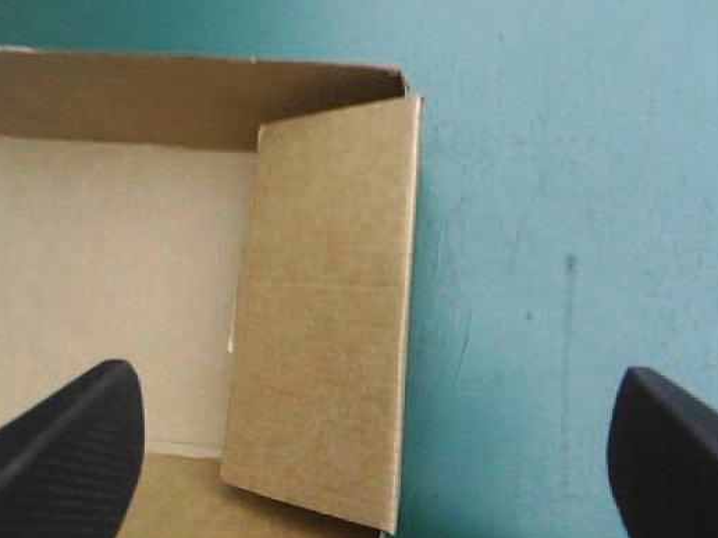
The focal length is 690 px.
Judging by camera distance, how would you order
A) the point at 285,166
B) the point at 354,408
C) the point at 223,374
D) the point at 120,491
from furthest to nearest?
the point at 223,374 → the point at 285,166 → the point at 354,408 → the point at 120,491

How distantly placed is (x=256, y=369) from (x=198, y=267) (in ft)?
0.396

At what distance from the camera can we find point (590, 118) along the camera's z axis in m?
0.394

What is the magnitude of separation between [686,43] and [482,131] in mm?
130

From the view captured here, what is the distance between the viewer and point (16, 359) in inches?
15.92

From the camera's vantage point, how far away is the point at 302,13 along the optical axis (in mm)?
433

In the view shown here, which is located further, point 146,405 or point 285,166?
point 146,405

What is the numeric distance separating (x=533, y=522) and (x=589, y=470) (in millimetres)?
38

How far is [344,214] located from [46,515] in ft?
0.660

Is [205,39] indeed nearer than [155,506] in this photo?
No

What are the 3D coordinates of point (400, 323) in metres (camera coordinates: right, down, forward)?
(0.015, 0.020, 0.257)

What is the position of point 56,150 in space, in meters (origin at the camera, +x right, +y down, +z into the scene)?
(-0.187, -0.073, 0.427)

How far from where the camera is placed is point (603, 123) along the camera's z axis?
0.393 meters

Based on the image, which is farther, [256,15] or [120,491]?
[256,15]

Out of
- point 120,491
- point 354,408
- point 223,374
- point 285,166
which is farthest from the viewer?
point 223,374

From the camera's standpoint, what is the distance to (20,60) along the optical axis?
0.336 meters

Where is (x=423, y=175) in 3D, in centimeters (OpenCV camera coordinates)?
(3.8, -5.5, 39.9)

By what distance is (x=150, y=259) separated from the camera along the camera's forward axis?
407mm

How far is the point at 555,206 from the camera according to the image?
38.6 centimetres

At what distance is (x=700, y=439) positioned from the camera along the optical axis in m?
0.094

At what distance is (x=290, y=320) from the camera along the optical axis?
0.960 ft

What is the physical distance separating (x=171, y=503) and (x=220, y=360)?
3.85 inches

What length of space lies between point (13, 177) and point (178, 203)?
0.107 meters
